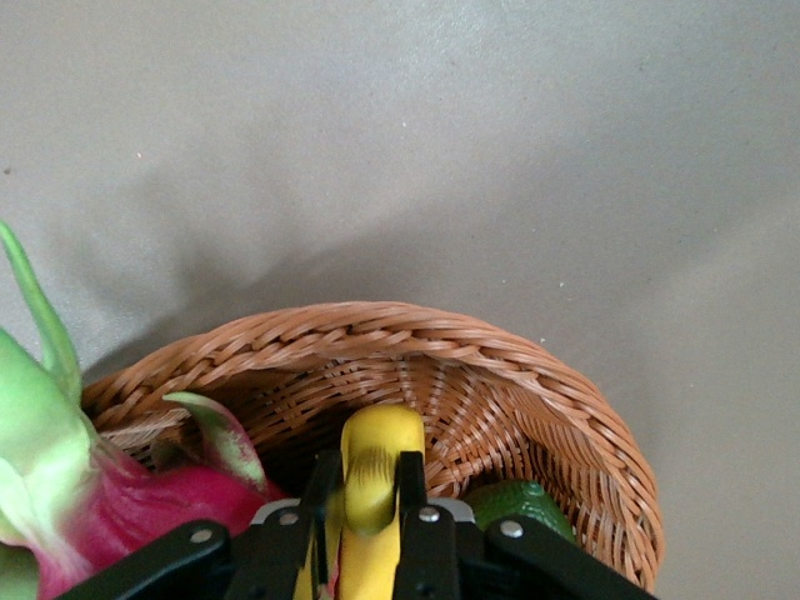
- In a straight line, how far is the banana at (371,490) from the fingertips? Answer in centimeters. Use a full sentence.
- The distance from the fingertips to the banana at (371,490) is 1.6 cm.
